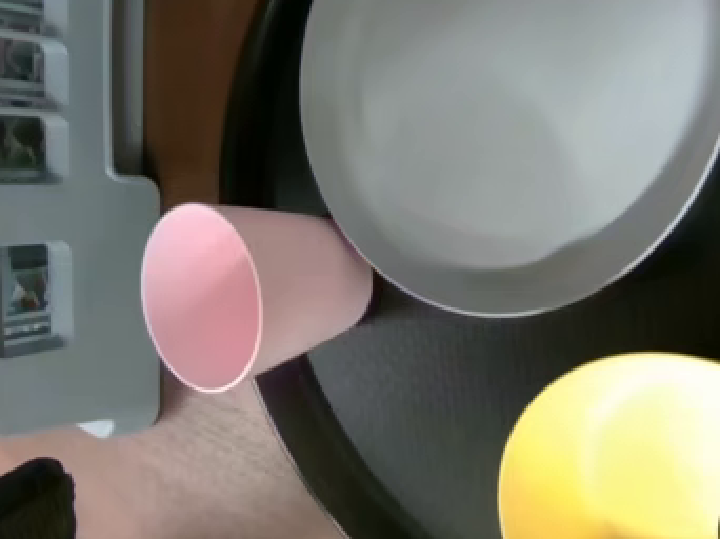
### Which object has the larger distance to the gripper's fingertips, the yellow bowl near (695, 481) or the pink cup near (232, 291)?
the pink cup

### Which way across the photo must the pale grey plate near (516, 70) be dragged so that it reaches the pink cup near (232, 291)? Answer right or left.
left

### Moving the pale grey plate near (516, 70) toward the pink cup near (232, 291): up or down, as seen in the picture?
down

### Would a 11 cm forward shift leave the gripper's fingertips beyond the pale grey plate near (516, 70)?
no

